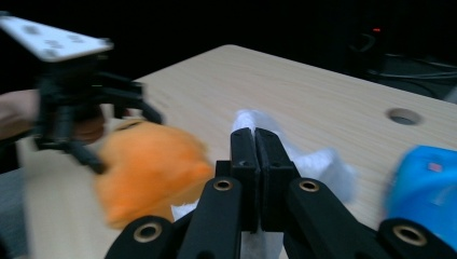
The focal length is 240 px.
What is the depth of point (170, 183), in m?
0.225
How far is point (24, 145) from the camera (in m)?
0.444
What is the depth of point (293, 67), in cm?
57.6
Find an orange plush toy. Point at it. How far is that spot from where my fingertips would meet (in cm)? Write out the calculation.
Where the fingertips would meet: at (246, 143), depth ~ 11.2 cm
Orange plush toy: at (158, 171), depth ~ 22.5 cm
Forward = object depth - fingertip depth = 22.5 - 11.2 = 11.3 cm
Right of the fingertips ~ -7.5 cm
Down from the fingertips ~ 3.3 cm
Distance = sqrt(forward**2 + right**2 + down**2) = sqrt(11.3**2 + (-7.5)**2 + 3.3**2) = 14.0 cm
